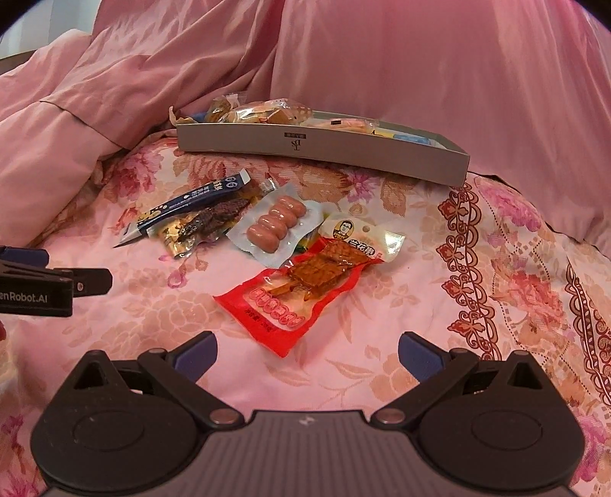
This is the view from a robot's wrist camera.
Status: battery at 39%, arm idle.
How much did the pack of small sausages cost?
I can't tell its price from the photo.
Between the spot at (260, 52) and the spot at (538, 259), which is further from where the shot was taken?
the spot at (260, 52)
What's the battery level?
The battery is at 39%.
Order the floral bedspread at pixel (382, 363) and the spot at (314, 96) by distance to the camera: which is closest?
the floral bedspread at pixel (382, 363)
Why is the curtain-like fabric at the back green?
It's pink, not green.
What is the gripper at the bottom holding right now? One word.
Nothing
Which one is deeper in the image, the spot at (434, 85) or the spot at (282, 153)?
the spot at (434, 85)
